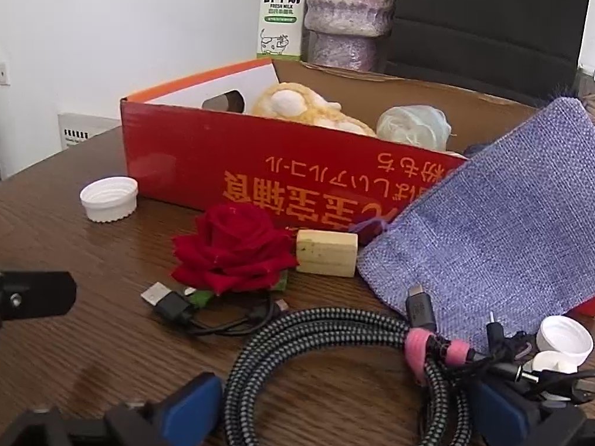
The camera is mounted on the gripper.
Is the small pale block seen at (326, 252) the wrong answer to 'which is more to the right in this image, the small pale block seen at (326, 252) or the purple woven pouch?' Yes
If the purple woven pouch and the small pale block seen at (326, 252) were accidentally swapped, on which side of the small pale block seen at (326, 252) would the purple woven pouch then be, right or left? Left
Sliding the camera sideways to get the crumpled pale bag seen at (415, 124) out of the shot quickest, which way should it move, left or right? Left
